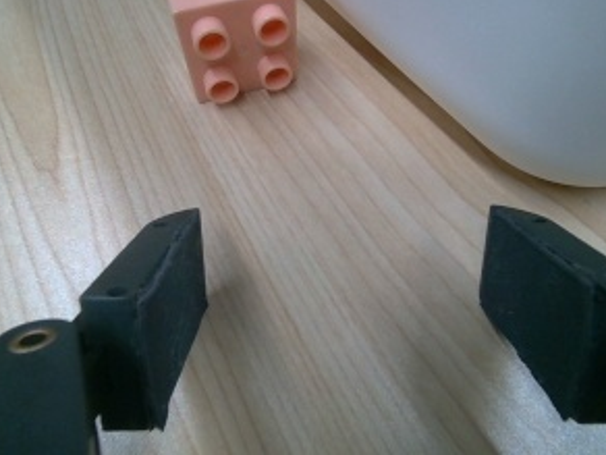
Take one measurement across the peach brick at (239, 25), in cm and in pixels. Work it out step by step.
Actual size ≈ 3.1 cm
Edges: (180, 39), (295, 13)
Size in pixels = sqrt((295 - 180)^2 + (39 - 13)^2) = 118 px
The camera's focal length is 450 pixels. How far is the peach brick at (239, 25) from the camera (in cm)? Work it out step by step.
Distance from the camera = focal length * actual size / size in pixels = 450 * 3.1 / 118 = 11.8 cm
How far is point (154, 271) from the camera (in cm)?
6.5
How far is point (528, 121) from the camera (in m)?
0.10
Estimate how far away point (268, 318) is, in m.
0.10
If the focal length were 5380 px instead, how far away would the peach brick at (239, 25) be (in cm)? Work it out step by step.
Distance from the camera = focal length * actual size / size in pixels = 5380 * 3.1 / 118 = 141.3 cm
